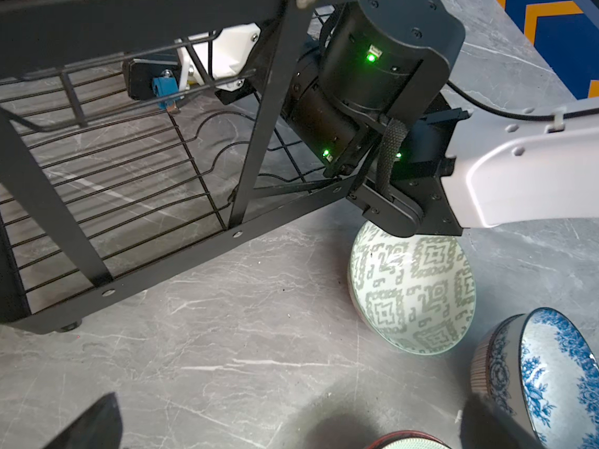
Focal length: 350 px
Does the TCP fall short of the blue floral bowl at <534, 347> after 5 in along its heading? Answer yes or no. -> Yes
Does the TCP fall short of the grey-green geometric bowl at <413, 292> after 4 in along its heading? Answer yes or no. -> Yes
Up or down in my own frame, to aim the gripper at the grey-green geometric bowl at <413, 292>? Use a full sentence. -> In the gripper's frame, the vertical direction toward the grey-green geometric bowl at <413, 292> is down.
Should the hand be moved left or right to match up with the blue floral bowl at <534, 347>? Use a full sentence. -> Compared with the jaws, the blue floral bowl at <534, 347> is off to the right.
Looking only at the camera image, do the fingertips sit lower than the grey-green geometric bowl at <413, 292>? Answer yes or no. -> Yes.
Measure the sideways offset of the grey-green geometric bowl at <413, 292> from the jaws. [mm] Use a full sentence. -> Seen from the wrist camera, the grey-green geometric bowl at <413, 292> is offset from the fingertips by 121 mm to the right.
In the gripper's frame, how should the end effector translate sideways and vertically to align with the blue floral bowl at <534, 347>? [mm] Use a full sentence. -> In the tool frame, pointing the fingers straight at the blue floral bowl at <534, 347> calls for a shift of 227 mm to the right and 164 mm down.
